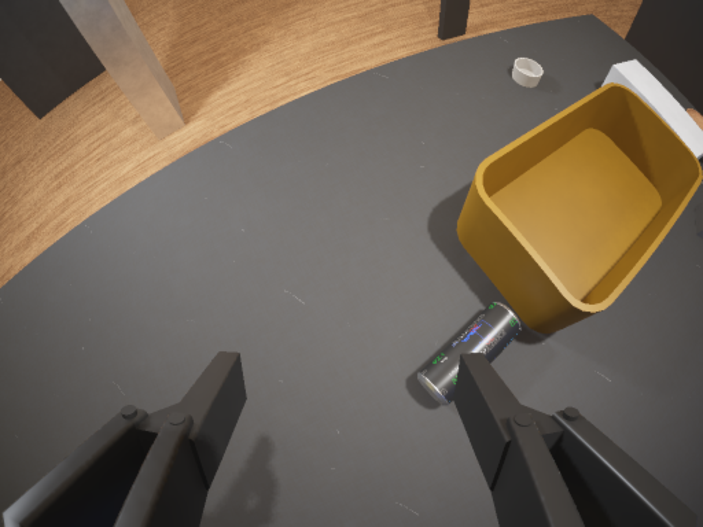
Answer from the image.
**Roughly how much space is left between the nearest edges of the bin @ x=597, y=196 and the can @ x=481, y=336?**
2.2 centimeters.

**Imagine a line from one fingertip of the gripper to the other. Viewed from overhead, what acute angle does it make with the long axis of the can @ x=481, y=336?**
40 deg.

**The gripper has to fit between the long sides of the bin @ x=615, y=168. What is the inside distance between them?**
20.3 centimeters.

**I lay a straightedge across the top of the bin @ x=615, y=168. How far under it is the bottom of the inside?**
11.4 centimeters.

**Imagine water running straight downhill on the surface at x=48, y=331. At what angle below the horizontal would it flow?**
0 deg.

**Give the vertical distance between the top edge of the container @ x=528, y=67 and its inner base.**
2.6 centimeters.

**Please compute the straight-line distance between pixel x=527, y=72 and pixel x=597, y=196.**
30.4 centimeters.

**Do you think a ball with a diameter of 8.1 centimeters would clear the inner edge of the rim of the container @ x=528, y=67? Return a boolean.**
False

